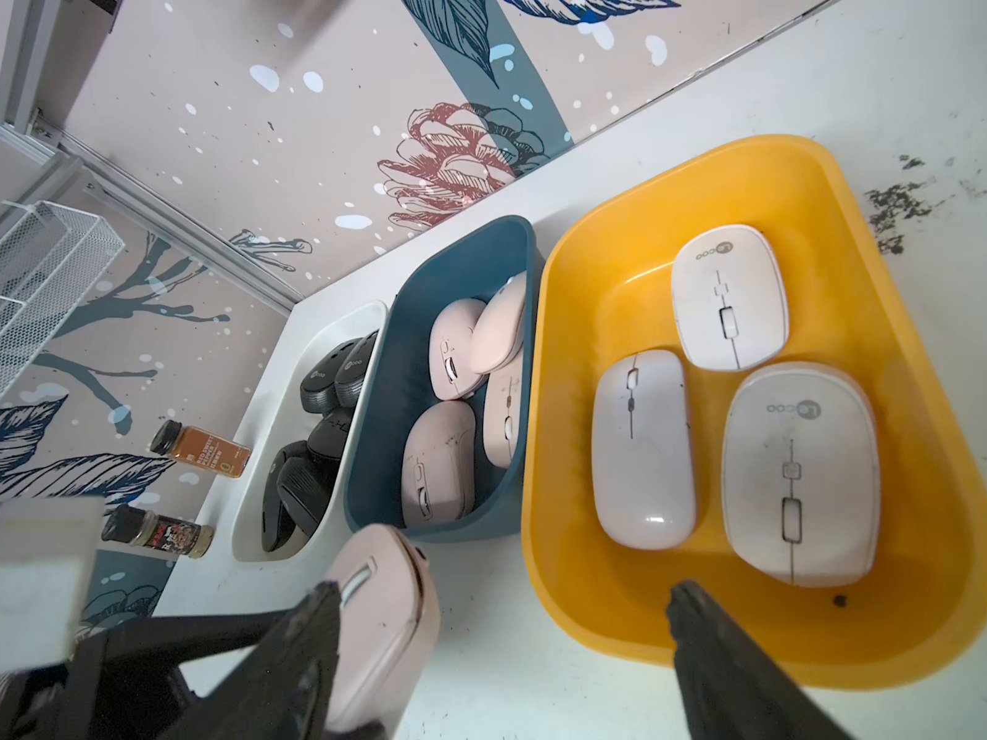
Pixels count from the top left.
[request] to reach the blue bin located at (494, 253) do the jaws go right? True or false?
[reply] False
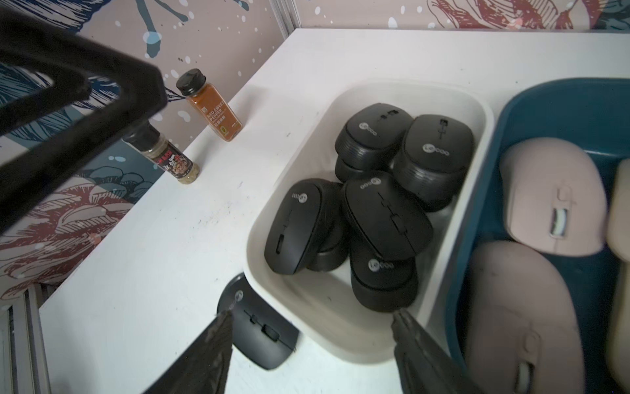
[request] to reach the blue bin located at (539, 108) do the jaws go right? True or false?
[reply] True
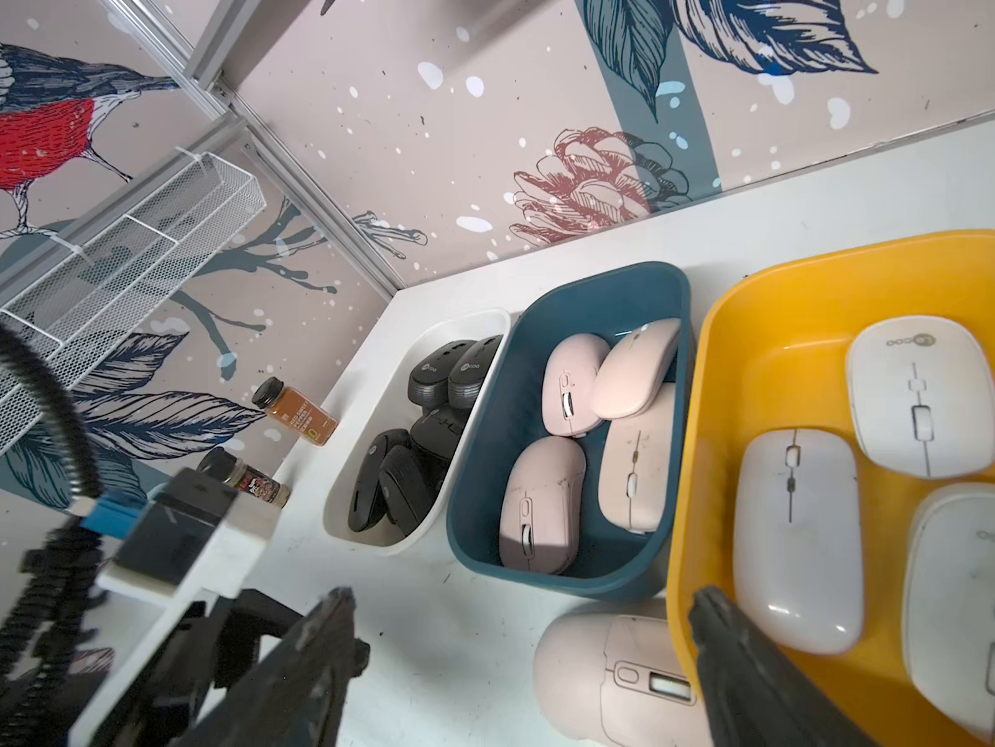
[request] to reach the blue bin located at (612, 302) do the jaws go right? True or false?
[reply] True
